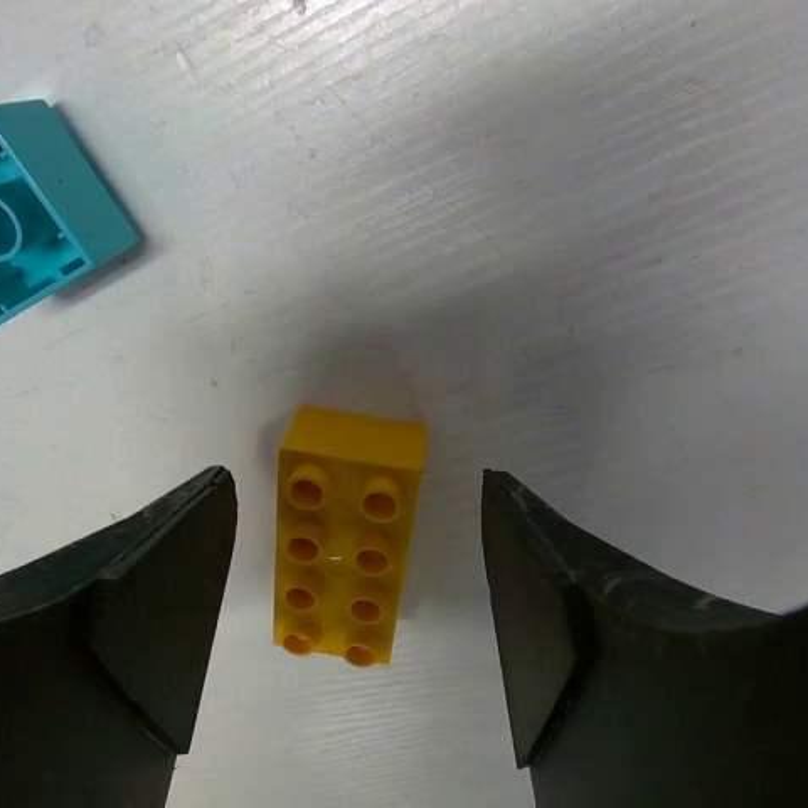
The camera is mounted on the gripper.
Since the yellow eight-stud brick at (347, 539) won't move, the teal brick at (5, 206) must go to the right in the image to meet it.
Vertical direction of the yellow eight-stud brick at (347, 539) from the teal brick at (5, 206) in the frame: down
